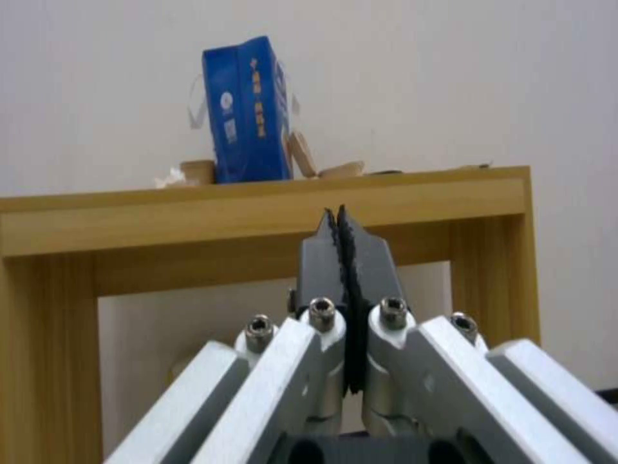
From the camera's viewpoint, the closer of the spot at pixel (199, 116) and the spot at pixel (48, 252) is the spot at pixel (48, 252).
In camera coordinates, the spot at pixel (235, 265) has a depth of 110.3 centimeters.
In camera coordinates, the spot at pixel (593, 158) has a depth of 139.3 centimeters.
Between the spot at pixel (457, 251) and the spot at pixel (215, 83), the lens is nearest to the spot at pixel (215, 83).
